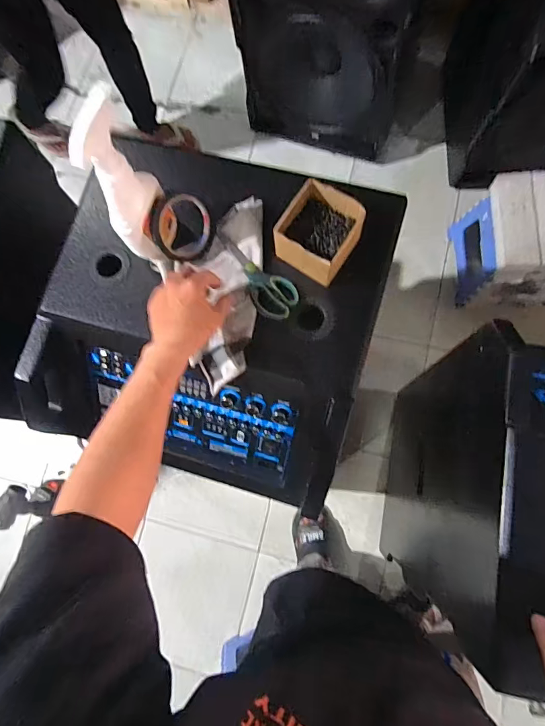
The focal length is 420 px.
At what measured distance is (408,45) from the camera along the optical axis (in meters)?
1.415

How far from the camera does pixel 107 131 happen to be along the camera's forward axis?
472mm

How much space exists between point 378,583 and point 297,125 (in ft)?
5.297

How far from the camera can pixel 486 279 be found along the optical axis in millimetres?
1322

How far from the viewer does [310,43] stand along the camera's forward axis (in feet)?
4.321

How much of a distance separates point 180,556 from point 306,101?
5.290 ft

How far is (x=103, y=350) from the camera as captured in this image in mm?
693

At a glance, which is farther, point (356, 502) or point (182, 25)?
point (182, 25)

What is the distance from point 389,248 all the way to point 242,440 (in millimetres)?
387

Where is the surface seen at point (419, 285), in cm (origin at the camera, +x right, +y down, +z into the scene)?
(52.5, -27.1, 151.5)

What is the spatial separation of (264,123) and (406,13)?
65.1 cm

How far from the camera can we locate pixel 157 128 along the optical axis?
1.609 meters

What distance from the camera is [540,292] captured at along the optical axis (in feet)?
4.517

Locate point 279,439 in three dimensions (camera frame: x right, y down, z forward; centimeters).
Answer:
(1.0, 12.6, 67.4)

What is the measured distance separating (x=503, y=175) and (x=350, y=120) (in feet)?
1.814

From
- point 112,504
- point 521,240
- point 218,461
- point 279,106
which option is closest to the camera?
point 112,504

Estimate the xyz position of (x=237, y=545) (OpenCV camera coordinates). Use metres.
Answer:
(-0.118, 0.613, 1.366)

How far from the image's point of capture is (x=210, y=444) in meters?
0.743

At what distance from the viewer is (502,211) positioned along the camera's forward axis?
1200 mm

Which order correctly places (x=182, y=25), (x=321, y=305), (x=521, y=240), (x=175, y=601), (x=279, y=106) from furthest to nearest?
1. (x=182, y=25)
2. (x=279, y=106)
3. (x=175, y=601)
4. (x=521, y=240)
5. (x=321, y=305)

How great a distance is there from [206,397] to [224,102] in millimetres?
1603

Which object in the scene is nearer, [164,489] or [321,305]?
[321,305]

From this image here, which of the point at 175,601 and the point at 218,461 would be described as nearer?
the point at 218,461
